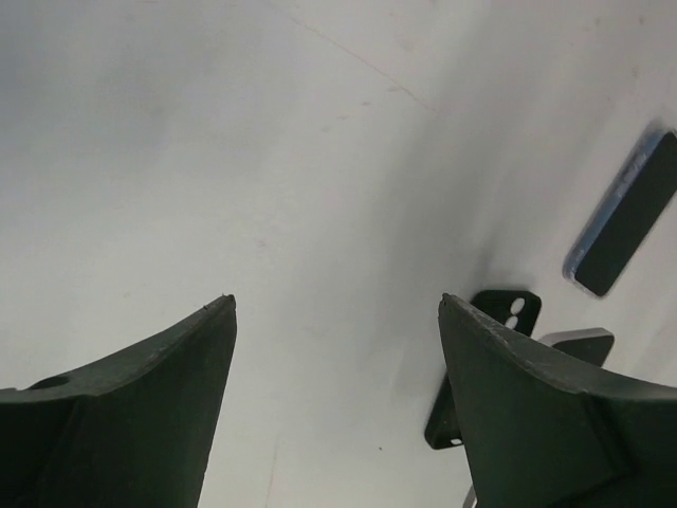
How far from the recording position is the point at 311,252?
0.809ft

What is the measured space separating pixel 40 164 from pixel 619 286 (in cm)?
48.0

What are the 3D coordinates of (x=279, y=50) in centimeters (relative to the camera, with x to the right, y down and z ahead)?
(-3.0, -10.0, 19.9)

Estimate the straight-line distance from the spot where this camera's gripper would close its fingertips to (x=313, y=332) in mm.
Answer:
124

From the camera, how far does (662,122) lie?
1.148ft

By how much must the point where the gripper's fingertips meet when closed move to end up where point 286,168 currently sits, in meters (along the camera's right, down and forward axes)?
(-0.028, -0.065, 0.072)

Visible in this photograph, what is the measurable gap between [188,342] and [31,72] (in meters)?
0.140

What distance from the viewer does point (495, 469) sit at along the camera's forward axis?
0.097m

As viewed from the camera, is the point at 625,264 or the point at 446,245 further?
the point at 625,264

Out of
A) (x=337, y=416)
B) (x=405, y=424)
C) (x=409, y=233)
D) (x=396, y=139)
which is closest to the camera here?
(x=396, y=139)

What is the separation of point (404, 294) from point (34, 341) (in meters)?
0.214

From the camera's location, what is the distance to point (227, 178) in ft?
0.689

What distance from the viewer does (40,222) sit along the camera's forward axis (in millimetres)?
181

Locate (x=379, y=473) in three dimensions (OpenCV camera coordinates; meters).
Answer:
(0.032, 0.186, 0.353)

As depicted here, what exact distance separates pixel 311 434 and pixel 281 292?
0.398ft

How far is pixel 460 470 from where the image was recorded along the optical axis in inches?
16.11

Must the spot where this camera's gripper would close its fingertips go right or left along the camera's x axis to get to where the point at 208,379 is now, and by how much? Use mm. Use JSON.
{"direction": "left", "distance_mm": 36}

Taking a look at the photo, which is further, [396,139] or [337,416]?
[337,416]

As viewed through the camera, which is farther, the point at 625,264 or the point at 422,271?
the point at 625,264

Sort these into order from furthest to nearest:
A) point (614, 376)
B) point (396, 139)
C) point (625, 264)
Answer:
1. point (625, 264)
2. point (396, 139)
3. point (614, 376)

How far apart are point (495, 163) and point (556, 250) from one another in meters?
0.117

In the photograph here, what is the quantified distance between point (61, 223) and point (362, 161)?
0.154 meters

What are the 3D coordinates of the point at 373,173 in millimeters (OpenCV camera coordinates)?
(19, -50, 246)

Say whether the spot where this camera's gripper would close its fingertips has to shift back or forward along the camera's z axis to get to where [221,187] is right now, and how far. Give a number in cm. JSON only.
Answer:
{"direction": "forward", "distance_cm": 6.1}

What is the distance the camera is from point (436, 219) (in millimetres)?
279

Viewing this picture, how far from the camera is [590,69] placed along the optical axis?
292 mm

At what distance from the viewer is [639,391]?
0.064 meters
